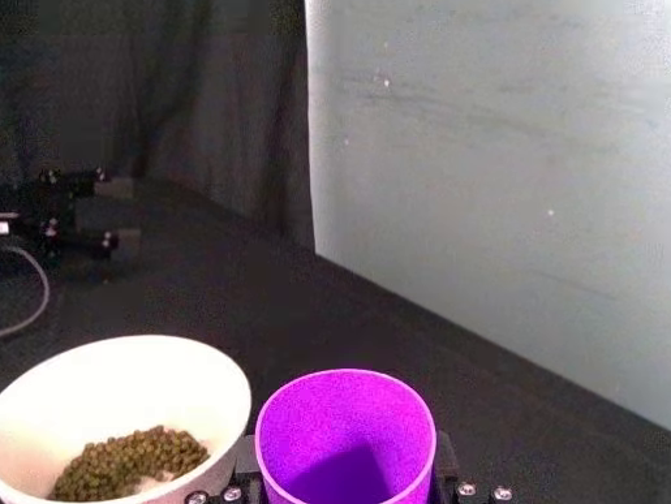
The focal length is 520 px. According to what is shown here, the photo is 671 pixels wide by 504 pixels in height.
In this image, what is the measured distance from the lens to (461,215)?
81.1 cm

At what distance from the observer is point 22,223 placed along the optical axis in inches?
15.67

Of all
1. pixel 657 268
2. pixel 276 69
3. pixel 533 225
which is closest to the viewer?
pixel 657 268

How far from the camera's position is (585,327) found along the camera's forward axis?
0.709m

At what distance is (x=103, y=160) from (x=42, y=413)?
68.4cm

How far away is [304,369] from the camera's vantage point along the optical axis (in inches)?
16.68

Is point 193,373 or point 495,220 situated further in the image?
point 495,220

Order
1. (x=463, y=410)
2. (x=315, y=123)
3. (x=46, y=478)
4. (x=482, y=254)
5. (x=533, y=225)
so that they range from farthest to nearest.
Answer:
1. (x=315, y=123)
2. (x=482, y=254)
3. (x=533, y=225)
4. (x=463, y=410)
5. (x=46, y=478)

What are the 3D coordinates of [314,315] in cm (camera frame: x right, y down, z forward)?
(-2.1, 6.3, 50.1)

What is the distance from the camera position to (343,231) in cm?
102.9

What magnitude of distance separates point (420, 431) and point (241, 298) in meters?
0.390

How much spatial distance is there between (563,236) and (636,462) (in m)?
0.402

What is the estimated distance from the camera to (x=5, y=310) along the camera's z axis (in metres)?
0.474

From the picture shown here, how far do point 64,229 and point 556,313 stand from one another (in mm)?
634

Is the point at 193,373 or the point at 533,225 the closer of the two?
the point at 193,373

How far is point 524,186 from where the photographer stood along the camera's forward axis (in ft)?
2.382

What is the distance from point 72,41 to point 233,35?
0.266 m

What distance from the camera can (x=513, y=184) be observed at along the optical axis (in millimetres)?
737

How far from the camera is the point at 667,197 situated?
1.979 feet

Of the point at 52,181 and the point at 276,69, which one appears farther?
the point at 276,69

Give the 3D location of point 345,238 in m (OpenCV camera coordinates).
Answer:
(0.020, -0.025, 1.028)

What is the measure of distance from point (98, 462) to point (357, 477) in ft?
0.644

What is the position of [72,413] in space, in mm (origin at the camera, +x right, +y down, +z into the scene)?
(-157, 96, 294)
